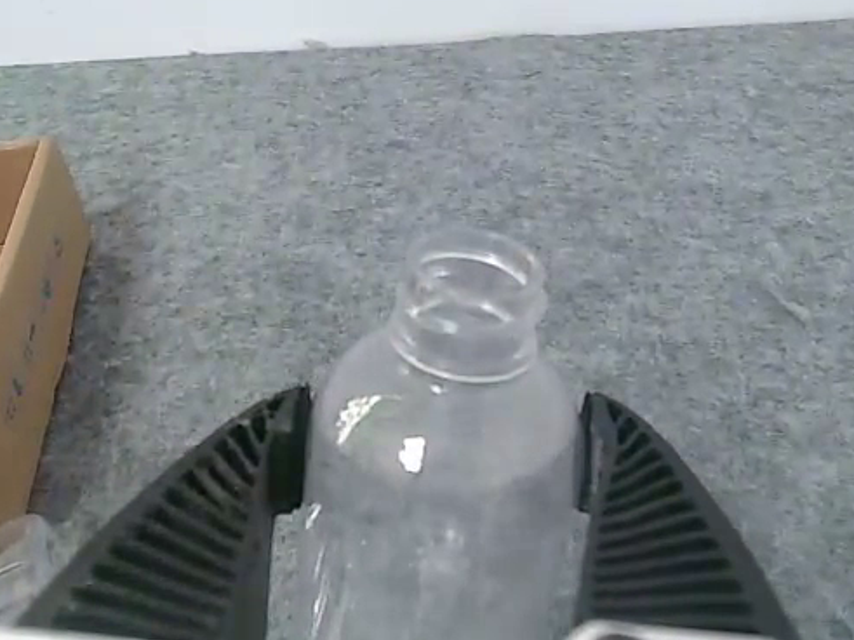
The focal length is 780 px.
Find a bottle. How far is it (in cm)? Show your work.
Location: (442, 475)
Edges: (311, 444), (580, 456)
Size in pixels = sqrt((580 - 311)^2 + (456 - 444)^2) = 269 px
True size: about 4.1 cm
Depth = focal length * true size / size in pixels = 780 * 4.1 / 269 = 11.9 cm
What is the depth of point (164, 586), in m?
0.084
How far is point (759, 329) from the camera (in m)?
0.254
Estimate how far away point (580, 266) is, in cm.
28.0
